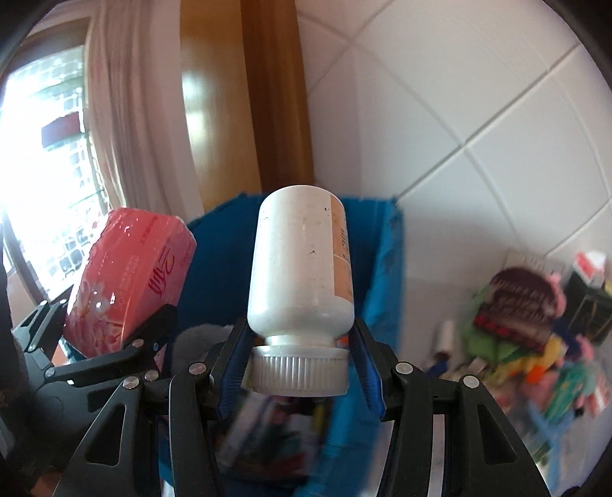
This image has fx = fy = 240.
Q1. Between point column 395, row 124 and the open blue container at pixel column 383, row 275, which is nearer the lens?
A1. the open blue container at pixel column 383, row 275

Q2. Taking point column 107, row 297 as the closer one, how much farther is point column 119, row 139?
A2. 0.646 m

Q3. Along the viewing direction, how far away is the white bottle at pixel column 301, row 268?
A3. 0.101 m

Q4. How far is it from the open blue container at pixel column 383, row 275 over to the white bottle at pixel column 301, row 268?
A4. 0.171 m

